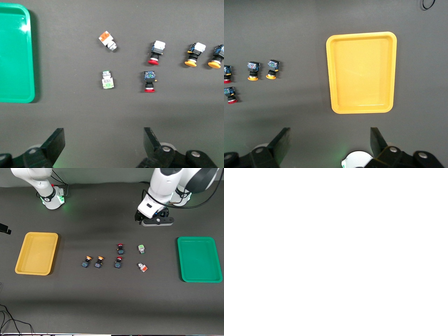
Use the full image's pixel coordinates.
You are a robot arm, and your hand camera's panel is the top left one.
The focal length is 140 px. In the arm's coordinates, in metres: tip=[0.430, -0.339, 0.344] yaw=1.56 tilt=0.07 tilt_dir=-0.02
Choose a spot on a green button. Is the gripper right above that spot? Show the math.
Green button: pixel (107, 80)
Going straight down, the gripper lands at: (110, 87)
Error right in the image ≈ -0.007 m
Error up in the image ≈ 0.031 m
Image right, in the arm's axes = (cos(yaw), sin(yaw)) = (cos(1.56), sin(1.56)) = (0.011, 1.000)
Image up, in the arm's axes = (-sin(yaw), cos(yaw)) = (-1.000, 0.011)
Move = error right · image right + error up · image up = -0.007 · (0.011, 1.000) + 0.031 · (-1.000, 0.011) = (-0.031, -0.007) m
Goal = tip + move = (0.430, -0.339) + (-0.031, -0.007) = (0.399, -0.346) m
Length of the move = √((-0.031)² + (-0.007)²) = 0.032 m
Lined up (within 0.02 m)? 0.032 ≥ 0.02, so no
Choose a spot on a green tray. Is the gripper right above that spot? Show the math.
Green tray: pixel (30, 70)
Going straight down, the gripper lands at: (110, 87)
Error right in the image ≈ -0.273 m
Error up in the image ≈ 0.070 m
Image right, in the arm's axes = (cos(yaw), sin(yaw)) = (cos(1.56), sin(1.56)) = (0.011, 1.000)
Image up, in the arm's axes = (-sin(yaw), cos(yaw)) = (-1.000, 0.011)
Move = error right · image right + error up · image up = -0.273 · (0.011, 1.000) + 0.070 · (-1.000, 0.011) = (-0.073, -0.272) m
Goal = tip + move = (0.430, -0.339) + (-0.073, -0.272) = (0.357, -0.611) m
Length of the move = √((-0.073)² + (-0.272)²) = 0.282 m
Lined up (within 0.02 m)? 0.282 ≥ 0.02, so no
